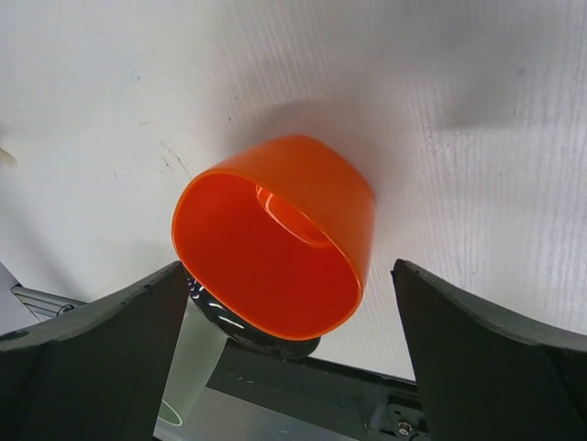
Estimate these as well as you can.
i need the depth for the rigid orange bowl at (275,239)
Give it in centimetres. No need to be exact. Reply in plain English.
Relative to the camera, the rigid orange bowl at (275,239) sits at a depth of 27 cm.
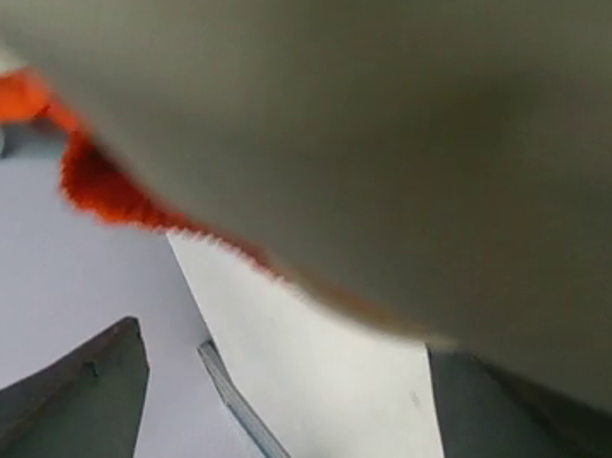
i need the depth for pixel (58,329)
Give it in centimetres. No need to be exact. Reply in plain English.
Relative to the camera, pixel (58,329) sits at a depth of 57 cm.
